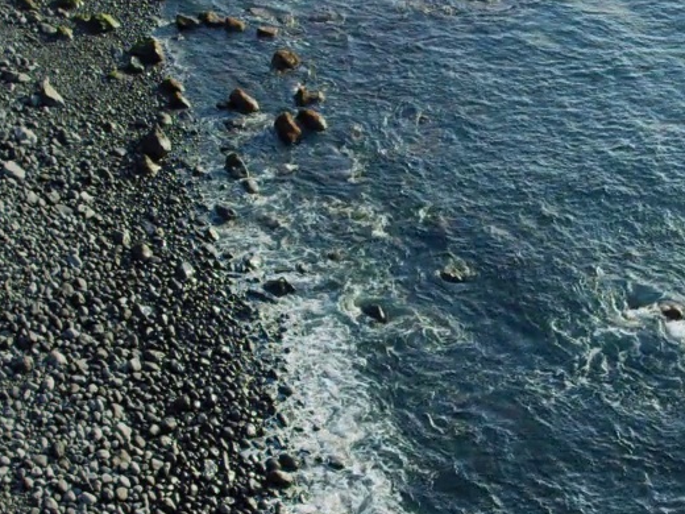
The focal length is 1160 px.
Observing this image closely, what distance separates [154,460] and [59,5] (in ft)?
89.3

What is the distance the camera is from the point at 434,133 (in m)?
46.2

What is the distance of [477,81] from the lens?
162ft

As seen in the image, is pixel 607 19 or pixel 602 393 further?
pixel 607 19

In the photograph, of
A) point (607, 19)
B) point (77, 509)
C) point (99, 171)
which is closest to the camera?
point (77, 509)

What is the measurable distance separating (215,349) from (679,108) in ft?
74.9

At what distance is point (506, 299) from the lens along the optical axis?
37.9m

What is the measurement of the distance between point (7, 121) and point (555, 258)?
20.6 meters

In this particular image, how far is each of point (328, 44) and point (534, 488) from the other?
26.4 meters

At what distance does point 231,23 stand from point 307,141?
965 centimetres

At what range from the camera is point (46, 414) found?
106ft

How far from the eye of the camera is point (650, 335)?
3610cm

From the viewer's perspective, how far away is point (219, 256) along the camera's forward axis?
3969cm

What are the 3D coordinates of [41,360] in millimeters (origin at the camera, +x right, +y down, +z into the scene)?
(-8571, 2973, 33871)

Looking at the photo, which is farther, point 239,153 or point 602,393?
point 239,153

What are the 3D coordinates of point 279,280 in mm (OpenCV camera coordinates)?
(-2036, 770, 38593)

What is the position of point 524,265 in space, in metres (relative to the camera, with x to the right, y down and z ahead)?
(6.26, 0.29, 39.19)

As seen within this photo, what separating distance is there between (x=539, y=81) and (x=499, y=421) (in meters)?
20.4

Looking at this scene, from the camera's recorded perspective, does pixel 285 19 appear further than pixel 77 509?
Yes

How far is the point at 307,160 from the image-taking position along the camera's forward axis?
147 ft

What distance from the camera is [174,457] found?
31835 millimetres

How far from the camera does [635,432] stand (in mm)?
33015

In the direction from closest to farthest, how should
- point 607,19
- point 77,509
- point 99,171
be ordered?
1. point 77,509
2. point 99,171
3. point 607,19
